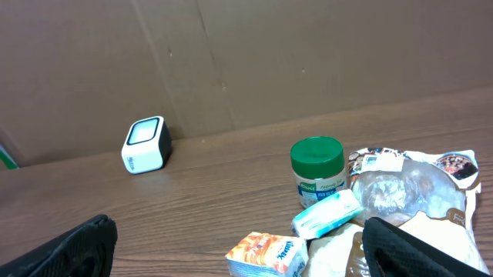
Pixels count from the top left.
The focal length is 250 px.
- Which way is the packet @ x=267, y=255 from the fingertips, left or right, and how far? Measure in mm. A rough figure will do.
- 22 millimetres right
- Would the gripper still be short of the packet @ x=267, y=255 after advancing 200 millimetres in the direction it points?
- no
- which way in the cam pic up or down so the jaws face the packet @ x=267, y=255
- down
